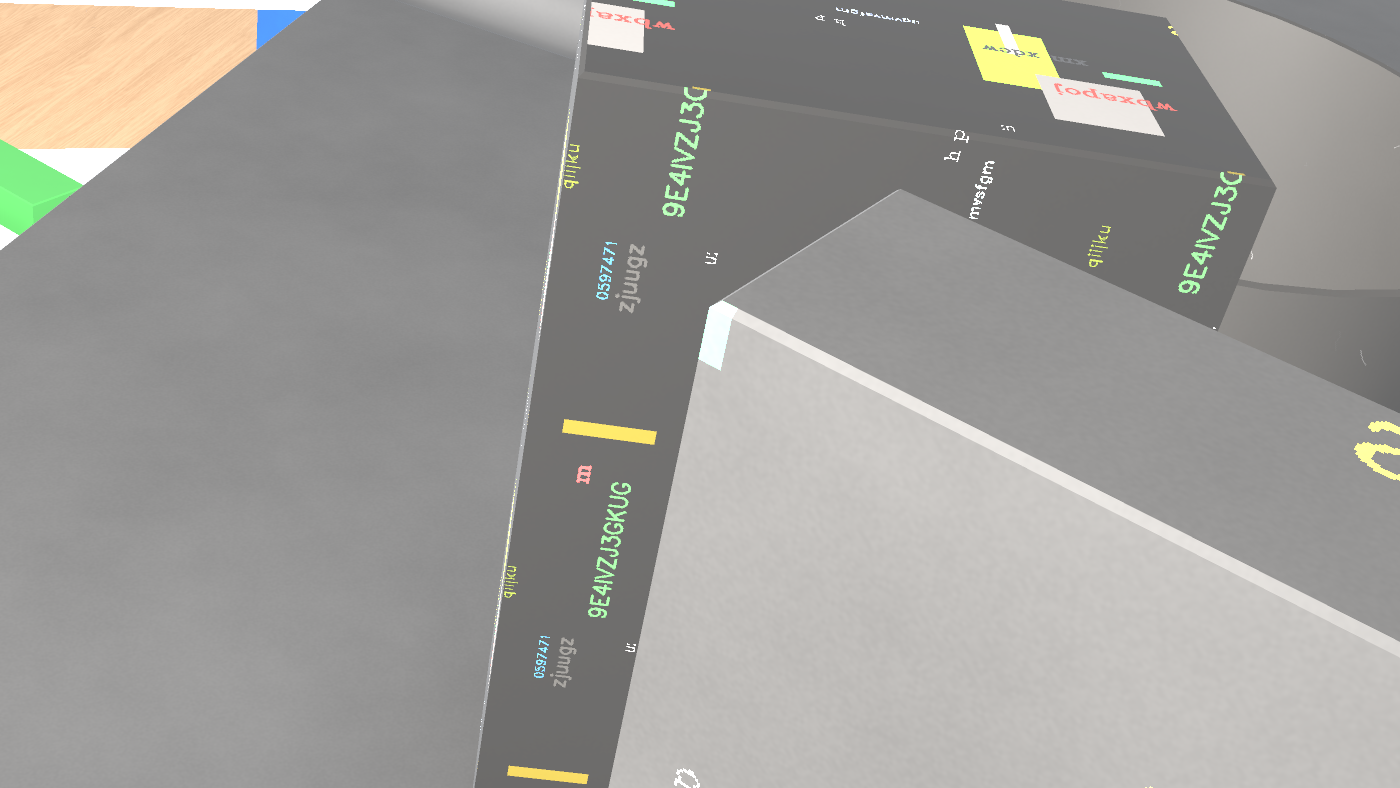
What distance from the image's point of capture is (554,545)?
0.282 metres

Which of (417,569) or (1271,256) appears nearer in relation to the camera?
(417,569)

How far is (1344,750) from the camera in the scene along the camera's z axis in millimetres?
138

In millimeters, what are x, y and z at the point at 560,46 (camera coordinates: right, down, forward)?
(-34, -85, 409)

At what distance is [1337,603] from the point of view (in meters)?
0.135

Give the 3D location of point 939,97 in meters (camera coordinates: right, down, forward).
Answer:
(0.036, -0.044, 0.250)

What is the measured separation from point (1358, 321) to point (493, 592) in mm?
206

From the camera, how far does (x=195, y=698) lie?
1.176ft

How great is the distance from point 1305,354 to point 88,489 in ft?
0.934

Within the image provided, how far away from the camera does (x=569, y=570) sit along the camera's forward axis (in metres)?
0.285

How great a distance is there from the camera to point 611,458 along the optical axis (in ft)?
0.891

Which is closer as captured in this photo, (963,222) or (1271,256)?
(963,222)

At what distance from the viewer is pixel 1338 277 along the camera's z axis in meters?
0.502

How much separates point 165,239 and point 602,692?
271 mm

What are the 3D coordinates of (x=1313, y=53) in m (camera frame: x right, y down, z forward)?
(0.182, -0.101, 0.497)

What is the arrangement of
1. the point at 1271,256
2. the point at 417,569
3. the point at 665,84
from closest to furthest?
the point at 665,84
the point at 417,569
the point at 1271,256

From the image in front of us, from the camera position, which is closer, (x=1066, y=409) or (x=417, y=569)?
(x=1066, y=409)

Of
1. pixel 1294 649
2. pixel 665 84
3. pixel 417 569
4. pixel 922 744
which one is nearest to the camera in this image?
pixel 1294 649

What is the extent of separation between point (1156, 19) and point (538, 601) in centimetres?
14.9

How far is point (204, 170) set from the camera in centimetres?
54.6

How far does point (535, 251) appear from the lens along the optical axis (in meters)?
0.540

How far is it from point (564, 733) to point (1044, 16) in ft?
0.503

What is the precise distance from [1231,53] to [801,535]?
400 millimetres
